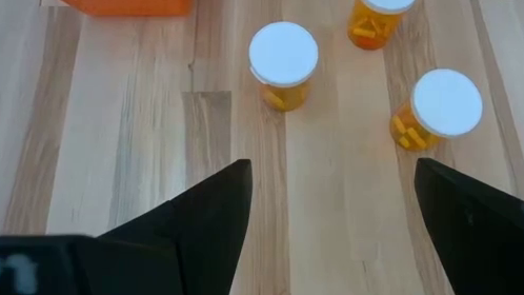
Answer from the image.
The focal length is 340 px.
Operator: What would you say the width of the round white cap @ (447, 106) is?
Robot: Maybe 44 mm.
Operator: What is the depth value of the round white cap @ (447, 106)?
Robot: It's roughly 215 mm from the lens.
